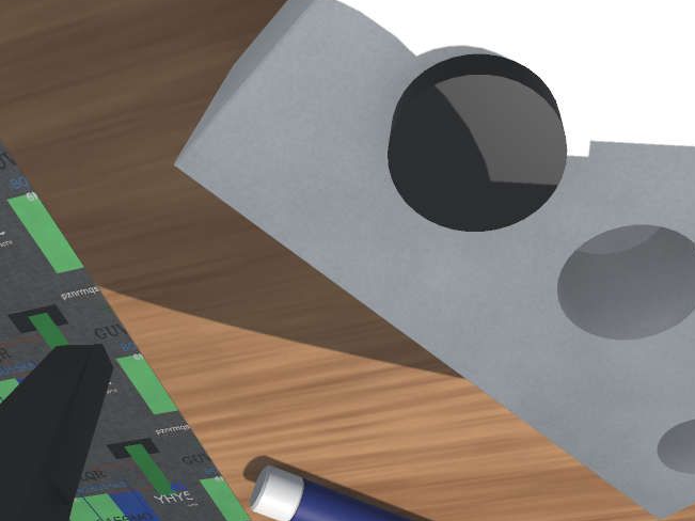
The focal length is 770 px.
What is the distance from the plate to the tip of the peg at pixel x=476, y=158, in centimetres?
about 0.9 cm

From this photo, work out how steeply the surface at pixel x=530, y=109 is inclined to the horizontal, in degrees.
about 0°

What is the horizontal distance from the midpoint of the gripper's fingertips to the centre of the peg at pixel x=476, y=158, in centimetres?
about 1.4 cm

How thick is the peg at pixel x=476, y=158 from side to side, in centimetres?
about 3.0 cm

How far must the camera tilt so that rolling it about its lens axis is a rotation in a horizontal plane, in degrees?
about 37°

